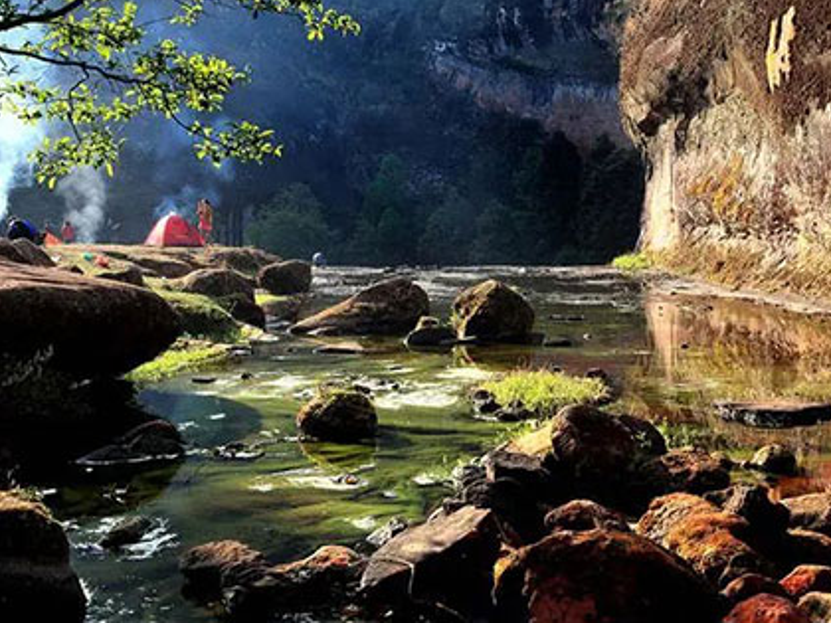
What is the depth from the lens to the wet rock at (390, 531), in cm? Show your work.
Edge pixels: (368, 544), (405, 519)
Real size across the view: about 32.2 cm
Apparent size = sqrt((405 - 368)^2 + (544 - 519)^2) = 45 px
Focal length: about 890 px
Distance from the camera = focal length * real size / apparent size = 890 * 32.2 / 45 = 636.8 cm
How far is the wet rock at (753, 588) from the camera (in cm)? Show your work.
Edge pixels: (721, 592), (779, 584)
Real size across the view: about 32.0 cm
Apparent size = sqrt((779 - 721)^2 + (592 - 584)^2) = 59 px
Distance from the camera = focal length * real size / apparent size = 890 * 32.0 / 59 = 482.7 cm
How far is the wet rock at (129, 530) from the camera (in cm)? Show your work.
Edge pixels: (100, 540), (153, 524)
Real size across the view: about 41.1 cm
Apparent size = sqrt((153 - 100)^2 + (540 - 524)^2) = 55 px
Distance from the camera = focal length * real size / apparent size = 890 * 41.1 / 55 = 665.1 cm
